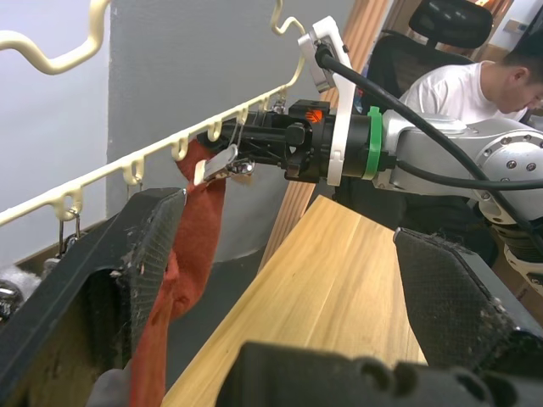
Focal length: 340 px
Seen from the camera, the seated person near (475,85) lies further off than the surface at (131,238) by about 0.902 metres.
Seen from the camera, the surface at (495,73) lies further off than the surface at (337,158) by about 0.692 metres.
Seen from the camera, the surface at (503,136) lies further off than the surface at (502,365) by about 0.152 metres.
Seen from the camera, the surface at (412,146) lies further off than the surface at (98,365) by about 0.174 metres.
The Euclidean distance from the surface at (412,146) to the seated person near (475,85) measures 0.938 metres.
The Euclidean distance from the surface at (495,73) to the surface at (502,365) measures 1.140 metres.
